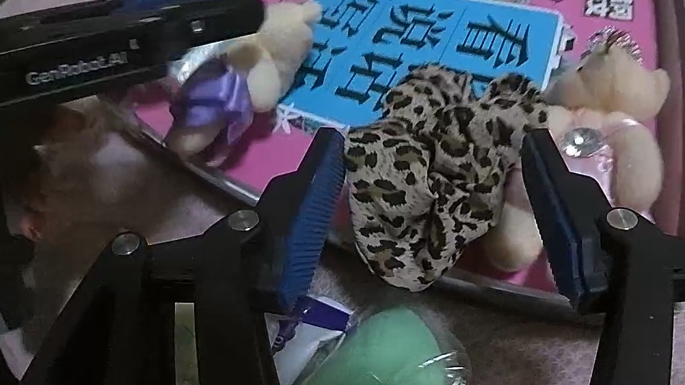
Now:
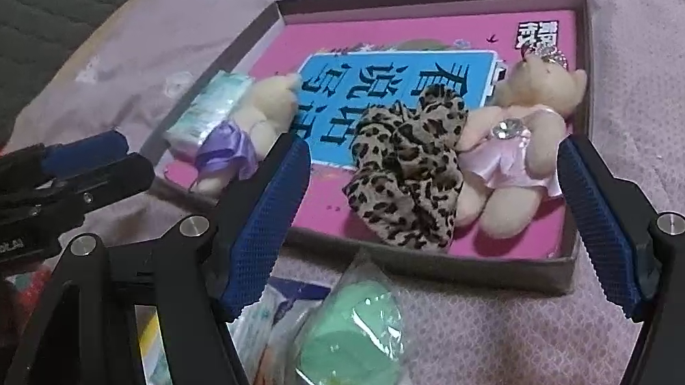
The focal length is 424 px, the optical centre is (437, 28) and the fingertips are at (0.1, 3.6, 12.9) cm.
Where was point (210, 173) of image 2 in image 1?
[192, 127]
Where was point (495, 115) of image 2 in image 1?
[566, 121]
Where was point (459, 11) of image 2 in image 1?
out of view
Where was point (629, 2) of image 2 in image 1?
out of view
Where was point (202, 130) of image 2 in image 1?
[186, 62]
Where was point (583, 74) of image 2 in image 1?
[665, 74]
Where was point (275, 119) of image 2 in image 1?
[281, 59]
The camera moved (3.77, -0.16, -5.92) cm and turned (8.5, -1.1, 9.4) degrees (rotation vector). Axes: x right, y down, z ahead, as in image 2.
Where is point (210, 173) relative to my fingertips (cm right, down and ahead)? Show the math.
In image 1: (192, 127)
Lens distortion: too large to triangulate
Depth by eye: about 20.7 cm
Right of the camera: about -13.0 cm
Down from the camera: about 8.3 cm
Offset = (right, down, depth) - fingertips = (-13.0, 8.3, 20.7) - (0.1, 3.6, 12.9) = (-13.1, 4.7, 7.8) cm
Would closing now pinch that exact spot? no
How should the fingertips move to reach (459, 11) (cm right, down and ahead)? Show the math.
In image 1: out of view, so can't triangulate
Depth by eye: about 35.1 cm
Right of the camera = (x - centre x) * depth / focal length = (459 - 437) * 35.1 / 424 = 1.8 cm
Down from the camera = (y - centre y) * depth / focal length = (11 - 28) * 35.1 / 424 = -1.4 cm
Offset = (right, down, depth) - fingertips = (1.8, -1.4, 35.1) - (0.1, 3.6, 12.9) = (1.7, -5.0, 22.2) cm
Would closing now pinch that exact spot? no
